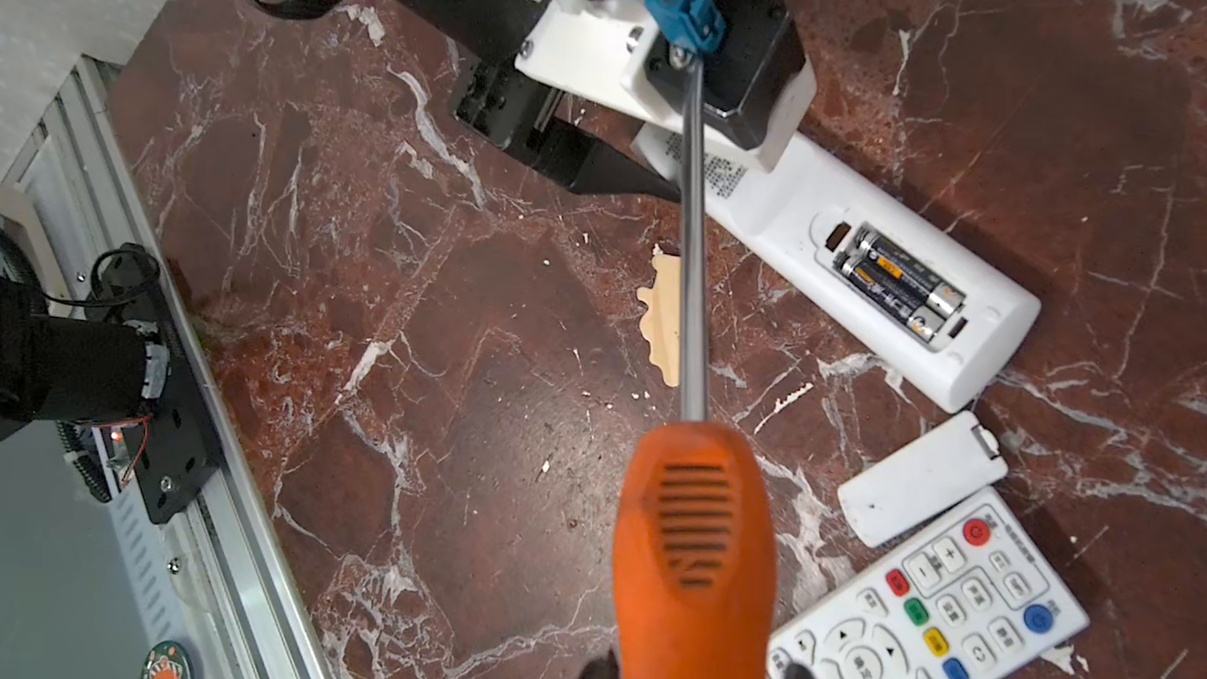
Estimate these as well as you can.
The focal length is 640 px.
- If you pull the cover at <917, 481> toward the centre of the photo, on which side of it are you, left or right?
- Left.
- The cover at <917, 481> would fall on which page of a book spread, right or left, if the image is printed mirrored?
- Left.
